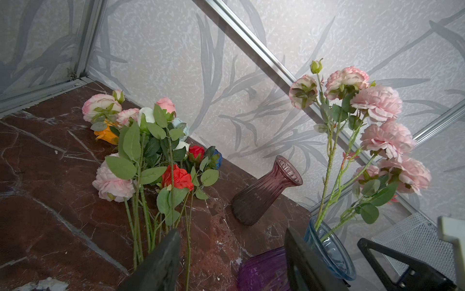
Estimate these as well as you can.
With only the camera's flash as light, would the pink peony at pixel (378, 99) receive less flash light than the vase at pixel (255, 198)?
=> No.
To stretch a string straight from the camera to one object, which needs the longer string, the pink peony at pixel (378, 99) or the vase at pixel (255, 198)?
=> The vase.
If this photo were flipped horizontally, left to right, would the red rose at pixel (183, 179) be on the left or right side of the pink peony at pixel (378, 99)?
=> Right.
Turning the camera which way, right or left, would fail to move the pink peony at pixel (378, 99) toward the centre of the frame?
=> Left.
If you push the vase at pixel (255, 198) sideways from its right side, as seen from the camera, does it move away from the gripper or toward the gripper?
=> Toward the gripper.
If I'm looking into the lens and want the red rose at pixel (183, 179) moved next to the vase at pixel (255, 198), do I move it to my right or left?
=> Left.
